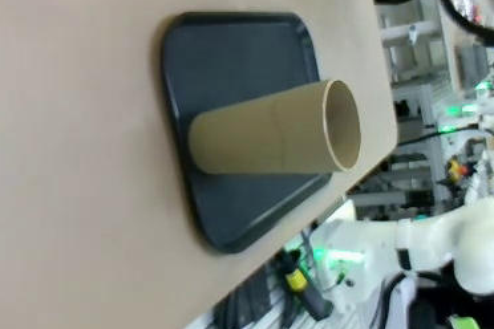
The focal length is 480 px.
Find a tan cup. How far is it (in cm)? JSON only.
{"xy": [272, 131], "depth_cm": 42.2}
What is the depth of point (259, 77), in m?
0.612
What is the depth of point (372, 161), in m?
0.943
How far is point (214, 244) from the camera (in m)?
0.484
